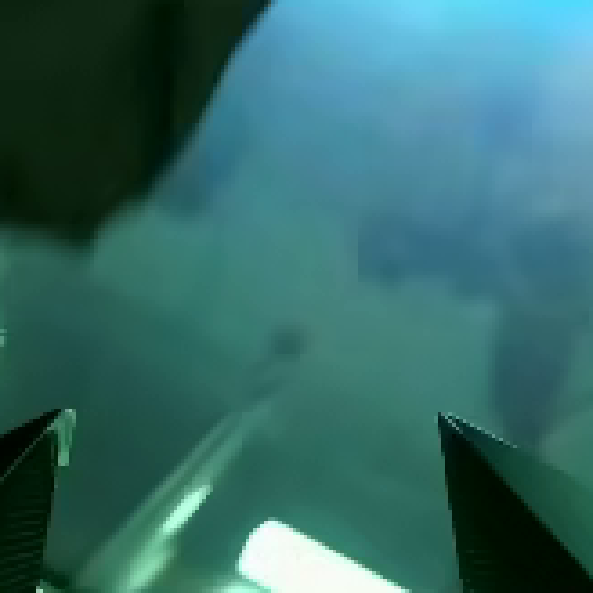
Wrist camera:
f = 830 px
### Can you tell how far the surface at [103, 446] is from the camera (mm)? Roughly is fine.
Roughly 335 mm.

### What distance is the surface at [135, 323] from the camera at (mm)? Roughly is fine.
Roughly 323 mm.

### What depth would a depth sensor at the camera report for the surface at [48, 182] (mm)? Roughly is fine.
Looks like 320 mm.

